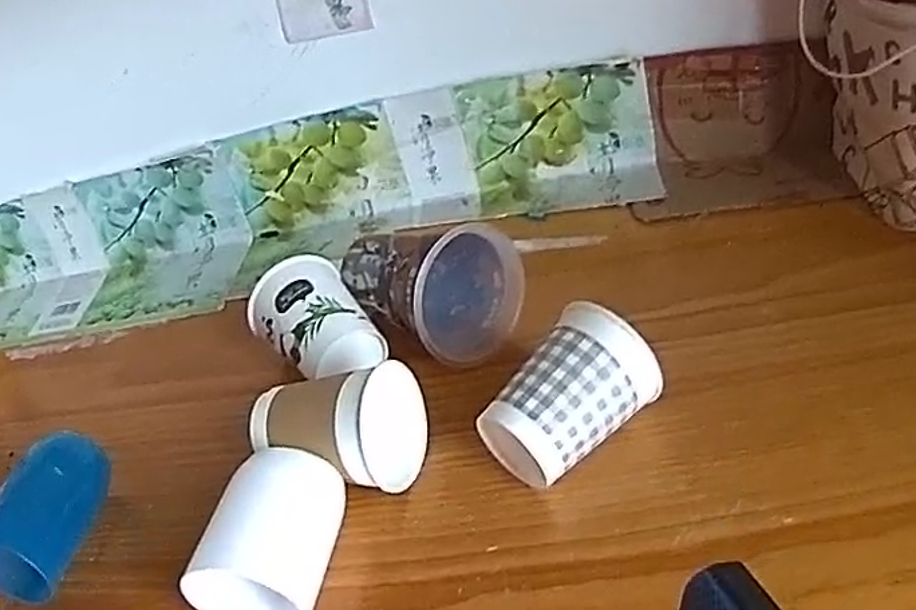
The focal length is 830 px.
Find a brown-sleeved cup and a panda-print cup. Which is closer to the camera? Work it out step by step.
Brown-sleeved cup: pixel (344, 423), depth ≈ 43.2 cm
Panda-print cup: pixel (315, 316), depth ≈ 52.5 cm
Comparison: 43.2 < 52.5
Closer: brown-sleeved cup
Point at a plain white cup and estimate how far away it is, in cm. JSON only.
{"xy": [264, 543], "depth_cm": 39.3}
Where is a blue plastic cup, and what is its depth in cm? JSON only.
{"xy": [43, 517], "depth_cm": 45.8}
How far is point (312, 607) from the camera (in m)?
0.396
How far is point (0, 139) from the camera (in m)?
0.727
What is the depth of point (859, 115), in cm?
50.2
